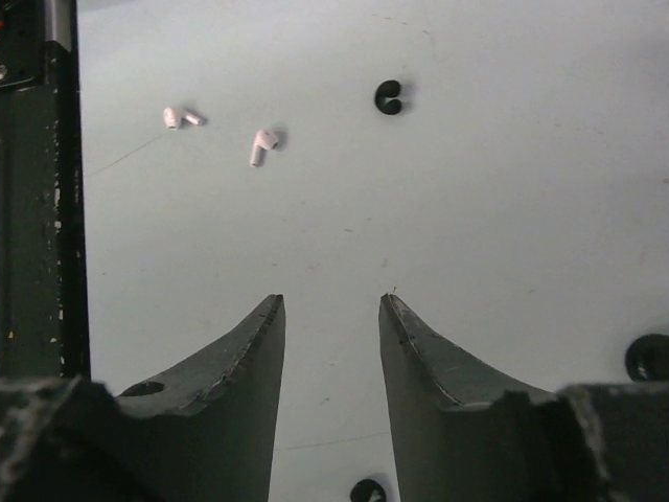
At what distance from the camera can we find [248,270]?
353 millimetres

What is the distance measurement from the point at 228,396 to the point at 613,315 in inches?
12.77

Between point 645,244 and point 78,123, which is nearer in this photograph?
point 645,244

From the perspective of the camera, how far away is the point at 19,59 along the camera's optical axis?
40.3 centimetres

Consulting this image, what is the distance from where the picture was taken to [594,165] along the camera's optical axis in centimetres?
33.4

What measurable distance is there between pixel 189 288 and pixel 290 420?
0.129 metres

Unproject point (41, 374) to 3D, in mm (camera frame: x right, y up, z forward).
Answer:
(-236, -100, 357)

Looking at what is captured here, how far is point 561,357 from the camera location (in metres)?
0.314

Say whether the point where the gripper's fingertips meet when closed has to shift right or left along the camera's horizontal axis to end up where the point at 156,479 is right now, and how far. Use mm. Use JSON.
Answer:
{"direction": "left", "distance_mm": 19}

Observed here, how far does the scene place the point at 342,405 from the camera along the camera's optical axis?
32.7 centimetres

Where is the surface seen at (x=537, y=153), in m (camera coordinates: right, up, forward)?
(0.154, 0.074, 0.340)

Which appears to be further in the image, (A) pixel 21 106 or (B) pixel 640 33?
(A) pixel 21 106

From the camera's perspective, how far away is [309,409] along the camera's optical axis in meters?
0.329

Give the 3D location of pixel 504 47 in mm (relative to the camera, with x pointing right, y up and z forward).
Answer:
(136, 163, 358)

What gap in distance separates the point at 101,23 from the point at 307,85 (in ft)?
0.685

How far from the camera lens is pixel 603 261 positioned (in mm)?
321

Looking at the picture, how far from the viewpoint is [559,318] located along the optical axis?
318mm

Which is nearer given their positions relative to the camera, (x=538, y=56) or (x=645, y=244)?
(x=645, y=244)

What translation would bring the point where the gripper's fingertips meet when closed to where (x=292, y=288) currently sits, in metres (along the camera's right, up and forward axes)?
(-0.032, -0.011, 0.197)

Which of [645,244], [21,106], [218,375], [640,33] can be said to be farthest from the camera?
[21,106]

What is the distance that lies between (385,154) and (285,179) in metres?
0.082

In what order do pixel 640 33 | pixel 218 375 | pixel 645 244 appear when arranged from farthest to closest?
pixel 640 33 > pixel 645 244 > pixel 218 375

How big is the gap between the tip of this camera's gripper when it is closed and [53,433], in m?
0.119

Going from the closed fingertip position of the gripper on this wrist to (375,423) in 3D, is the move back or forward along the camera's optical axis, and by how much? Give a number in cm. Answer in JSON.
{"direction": "forward", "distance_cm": 17.2}

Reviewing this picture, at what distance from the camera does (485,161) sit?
1.129 feet

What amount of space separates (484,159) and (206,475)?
328 millimetres

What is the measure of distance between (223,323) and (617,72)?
1.183ft
